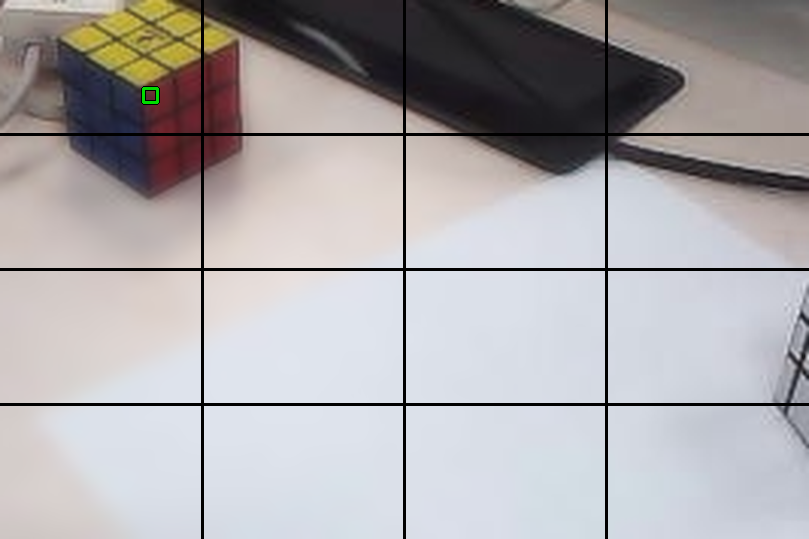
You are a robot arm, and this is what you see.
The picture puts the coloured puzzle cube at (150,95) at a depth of 58 cm.
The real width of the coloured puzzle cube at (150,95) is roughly 9 cm.
